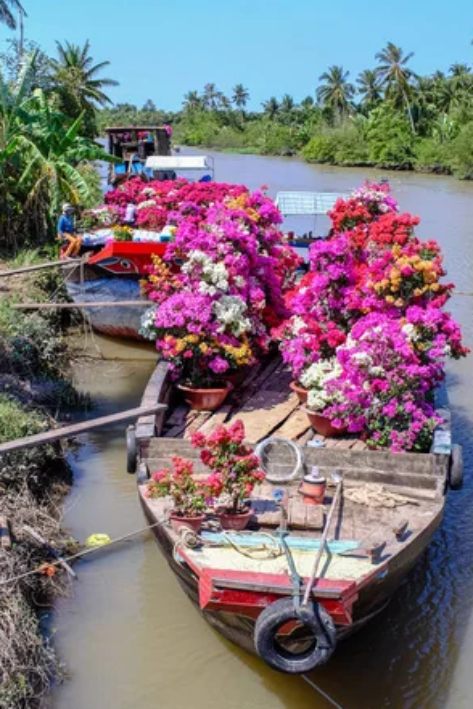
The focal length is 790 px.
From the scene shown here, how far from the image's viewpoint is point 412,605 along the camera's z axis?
6.76 meters

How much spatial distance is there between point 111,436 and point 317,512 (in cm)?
444

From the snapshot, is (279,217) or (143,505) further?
(279,217)

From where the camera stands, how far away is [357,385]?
6960mm

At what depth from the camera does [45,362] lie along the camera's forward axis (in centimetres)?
1048

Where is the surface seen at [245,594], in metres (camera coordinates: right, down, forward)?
(0.05, 1.38, 4.66)

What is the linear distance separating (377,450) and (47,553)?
286 centimetres

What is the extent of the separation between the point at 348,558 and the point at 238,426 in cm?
122

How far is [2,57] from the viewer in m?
16.8

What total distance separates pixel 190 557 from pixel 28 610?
5.02 ft

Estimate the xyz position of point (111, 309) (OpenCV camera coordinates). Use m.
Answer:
(-1.99, -0.72, 12.66)

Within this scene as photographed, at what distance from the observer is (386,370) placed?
6959mm

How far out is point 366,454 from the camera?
6.50 m

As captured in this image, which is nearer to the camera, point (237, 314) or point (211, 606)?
point (211, 606)

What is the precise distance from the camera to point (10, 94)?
15.0 meters

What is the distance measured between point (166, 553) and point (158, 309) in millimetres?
3322

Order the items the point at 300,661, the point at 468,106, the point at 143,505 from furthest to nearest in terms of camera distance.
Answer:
1. the point at 468,106
2. the point at 143,505
3. the point at 300,661

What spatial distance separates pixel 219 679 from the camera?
5793 millimetres

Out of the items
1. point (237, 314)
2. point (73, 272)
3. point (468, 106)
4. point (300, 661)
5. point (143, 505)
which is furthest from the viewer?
point (468, 106)

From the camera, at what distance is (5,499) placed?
6.64 meters

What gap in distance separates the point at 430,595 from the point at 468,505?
1.80 meters

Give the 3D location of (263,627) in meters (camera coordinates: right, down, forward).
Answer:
(0.15, 1.54, 4.55)

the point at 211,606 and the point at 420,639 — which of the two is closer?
the point at 211,606
